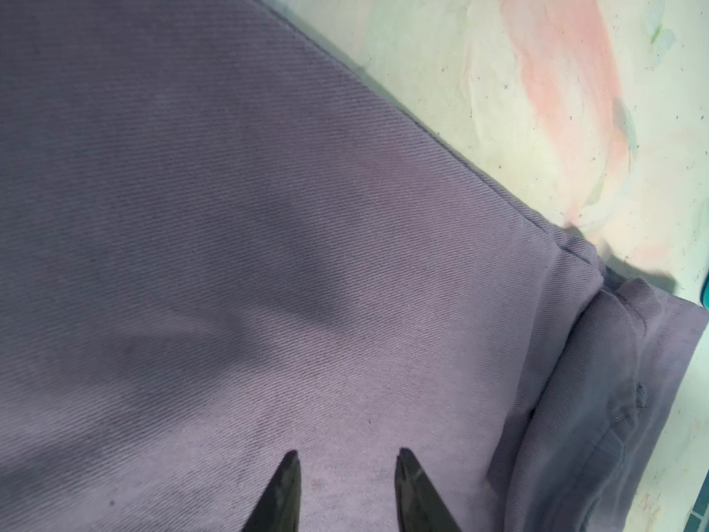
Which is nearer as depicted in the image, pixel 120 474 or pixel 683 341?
pixel 120 474

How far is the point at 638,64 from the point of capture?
21.6 cm

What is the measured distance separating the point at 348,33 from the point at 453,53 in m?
0.054

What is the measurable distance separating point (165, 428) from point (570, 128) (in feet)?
0.852

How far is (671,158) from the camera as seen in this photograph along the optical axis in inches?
10.33

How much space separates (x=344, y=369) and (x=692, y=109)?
353 millimetres

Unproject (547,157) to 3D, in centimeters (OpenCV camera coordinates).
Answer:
(11.6, -6.0, 18.7)

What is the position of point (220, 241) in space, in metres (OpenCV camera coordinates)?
(-0.049, -0.008, 0.107)

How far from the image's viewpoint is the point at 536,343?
203 mm

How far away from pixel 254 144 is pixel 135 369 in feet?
0.276

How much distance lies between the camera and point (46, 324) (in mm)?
87

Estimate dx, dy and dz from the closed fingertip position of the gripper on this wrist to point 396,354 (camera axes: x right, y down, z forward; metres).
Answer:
(0.024, -0.015, 0.059)

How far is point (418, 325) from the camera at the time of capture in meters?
0.152

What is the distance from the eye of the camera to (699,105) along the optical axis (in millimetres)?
269

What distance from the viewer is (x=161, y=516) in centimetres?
10.9

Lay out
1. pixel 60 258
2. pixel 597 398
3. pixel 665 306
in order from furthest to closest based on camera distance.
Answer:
1. pixel 665 306
2. pixel 597 398
3. pixel 60 258

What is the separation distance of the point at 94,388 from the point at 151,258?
4.5cm

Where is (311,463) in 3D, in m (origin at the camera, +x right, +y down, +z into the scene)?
(-0.021, 0.089, 0.137)

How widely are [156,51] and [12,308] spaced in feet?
0.270

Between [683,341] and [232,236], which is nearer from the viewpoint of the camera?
[232,236]

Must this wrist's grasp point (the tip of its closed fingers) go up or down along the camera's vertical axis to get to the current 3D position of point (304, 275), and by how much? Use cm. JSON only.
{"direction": "up", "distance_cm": 5.3}

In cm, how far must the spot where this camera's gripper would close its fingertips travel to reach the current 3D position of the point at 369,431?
6.4

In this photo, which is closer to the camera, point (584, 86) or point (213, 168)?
point (213, 168)

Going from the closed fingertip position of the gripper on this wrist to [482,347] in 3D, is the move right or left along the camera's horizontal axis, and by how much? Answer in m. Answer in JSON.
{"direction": "right", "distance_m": 0.079}

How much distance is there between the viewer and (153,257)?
0.321 feet

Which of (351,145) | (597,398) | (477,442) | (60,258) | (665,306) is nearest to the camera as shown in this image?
(60,258)

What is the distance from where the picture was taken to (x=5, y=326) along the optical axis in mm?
83
